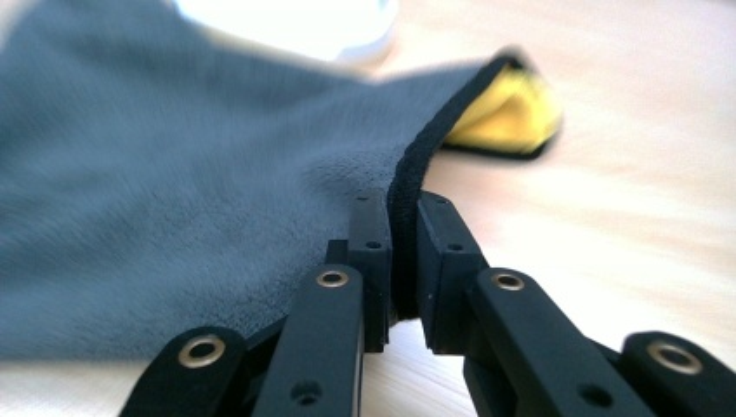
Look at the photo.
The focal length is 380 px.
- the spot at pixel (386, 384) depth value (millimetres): 129
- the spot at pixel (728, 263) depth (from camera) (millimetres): 165
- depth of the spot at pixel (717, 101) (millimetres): 236
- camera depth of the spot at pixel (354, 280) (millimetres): 69
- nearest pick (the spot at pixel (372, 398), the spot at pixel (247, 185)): spot at pixel (372, 398)
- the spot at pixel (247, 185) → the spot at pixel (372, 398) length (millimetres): 95
